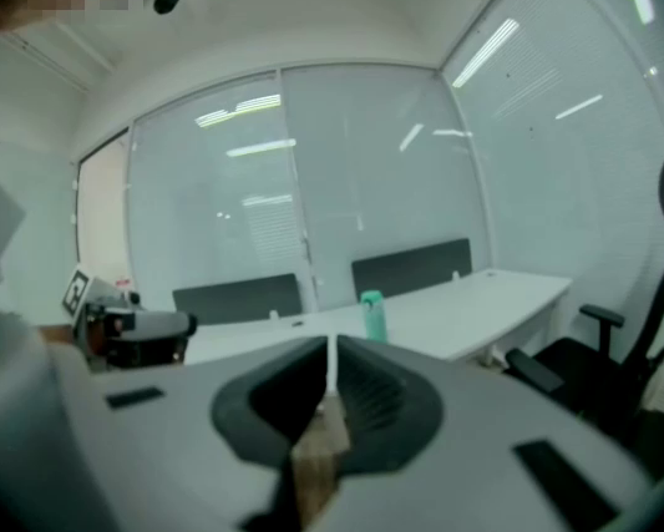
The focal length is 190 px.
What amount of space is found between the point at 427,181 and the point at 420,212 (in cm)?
21.7

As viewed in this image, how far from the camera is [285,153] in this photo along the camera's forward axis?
3.156 ft

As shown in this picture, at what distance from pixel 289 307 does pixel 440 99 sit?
1822mm

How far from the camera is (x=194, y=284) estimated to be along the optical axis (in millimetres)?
1011

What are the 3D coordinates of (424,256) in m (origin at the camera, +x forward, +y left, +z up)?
(1.047, -0.548, 0.052)

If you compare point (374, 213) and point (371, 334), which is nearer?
point (371, 334)

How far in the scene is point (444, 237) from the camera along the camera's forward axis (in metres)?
1.083

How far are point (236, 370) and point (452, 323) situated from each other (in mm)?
789

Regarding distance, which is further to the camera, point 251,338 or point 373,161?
point 373,161

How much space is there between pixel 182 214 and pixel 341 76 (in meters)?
1.425

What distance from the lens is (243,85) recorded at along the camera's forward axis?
34.41 inches

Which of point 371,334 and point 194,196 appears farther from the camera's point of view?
point 194,196

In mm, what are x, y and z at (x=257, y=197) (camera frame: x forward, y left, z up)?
(982, 432, 389)

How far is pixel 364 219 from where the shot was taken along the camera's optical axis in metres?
1.037

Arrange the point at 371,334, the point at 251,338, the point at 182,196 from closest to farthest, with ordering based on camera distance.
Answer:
the point at 371,334 → the point at 251,338 → the point at 182,196

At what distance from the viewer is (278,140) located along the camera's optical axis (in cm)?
94.8

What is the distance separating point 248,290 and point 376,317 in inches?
30.61

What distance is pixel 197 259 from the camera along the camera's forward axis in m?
0.997

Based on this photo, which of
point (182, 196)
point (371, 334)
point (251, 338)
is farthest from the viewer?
point (182, 196)

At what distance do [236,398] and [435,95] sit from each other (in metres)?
1.797

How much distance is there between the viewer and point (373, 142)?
985 mm

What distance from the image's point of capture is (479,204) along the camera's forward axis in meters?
1.078

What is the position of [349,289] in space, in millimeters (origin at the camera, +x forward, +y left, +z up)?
(1072, -100, -137)
